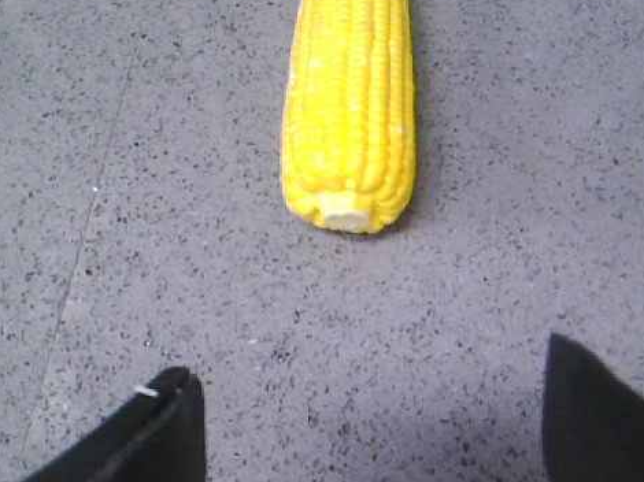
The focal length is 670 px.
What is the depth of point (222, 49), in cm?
32.1
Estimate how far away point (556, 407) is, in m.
0.111
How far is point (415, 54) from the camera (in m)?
0.318
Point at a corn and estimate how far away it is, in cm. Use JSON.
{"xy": [348, 145], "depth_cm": 23.9}
